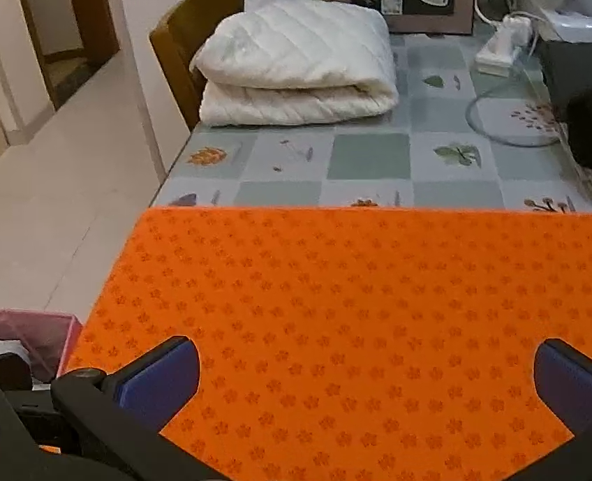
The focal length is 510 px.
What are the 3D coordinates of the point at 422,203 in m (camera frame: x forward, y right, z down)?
(0.531, 0.132, -0.038)

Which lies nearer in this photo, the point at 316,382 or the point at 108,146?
the point at 316,382

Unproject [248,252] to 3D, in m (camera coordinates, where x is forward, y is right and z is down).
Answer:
(0.501, -0.046, 0.011)

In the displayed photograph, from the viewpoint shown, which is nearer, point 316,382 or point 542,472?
point 542,472

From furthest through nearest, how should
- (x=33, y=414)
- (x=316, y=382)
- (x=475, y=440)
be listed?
1. (x=316, y=382)
2. (x=475, y=440)
3. (x=33, y=414)

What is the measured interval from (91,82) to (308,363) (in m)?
3.165

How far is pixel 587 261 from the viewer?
0.434 meters

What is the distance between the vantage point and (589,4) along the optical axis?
0.713 meters

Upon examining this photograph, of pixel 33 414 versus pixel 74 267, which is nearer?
pixel 33 414

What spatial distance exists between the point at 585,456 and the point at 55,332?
2.272ft

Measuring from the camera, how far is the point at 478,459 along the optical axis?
31.5 centimetres

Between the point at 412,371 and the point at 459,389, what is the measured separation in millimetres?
39

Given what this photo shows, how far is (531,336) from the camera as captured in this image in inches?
15.13

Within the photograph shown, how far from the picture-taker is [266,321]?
43.2cm

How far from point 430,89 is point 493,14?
0.349 meters

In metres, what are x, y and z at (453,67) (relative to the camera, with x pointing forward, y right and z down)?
(0.784, 0.251, -0.281)

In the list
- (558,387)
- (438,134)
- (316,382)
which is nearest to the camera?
(558,387)

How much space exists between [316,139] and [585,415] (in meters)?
0.582

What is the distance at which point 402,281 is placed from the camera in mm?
448

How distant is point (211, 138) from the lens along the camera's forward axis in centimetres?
67.9

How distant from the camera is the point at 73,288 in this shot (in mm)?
1636

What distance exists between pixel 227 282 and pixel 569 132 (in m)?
0.423

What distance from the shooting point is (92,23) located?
3.217m
